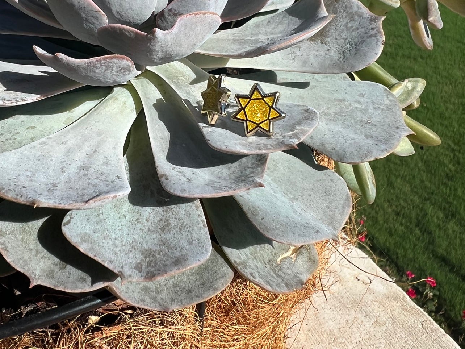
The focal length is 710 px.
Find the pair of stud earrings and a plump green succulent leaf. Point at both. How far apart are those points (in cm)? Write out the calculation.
Pair of stud earrings: pixel (247, 106), depth ≈ 21.5 cm
Plump green succulent leaf: pixel (321, 44), depth ≈ 24.9 cm
Gap in the image plane ≈ 3.5 cm
Depth gap = 24.9 − 21.5 = 3.4 cm
Distance = √(gap in the image plane² + depth gap²) = √(3.5² + 3.4²) = 4.9 cm
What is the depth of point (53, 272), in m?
0.209
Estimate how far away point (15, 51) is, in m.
0.248
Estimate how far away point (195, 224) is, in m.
0.212
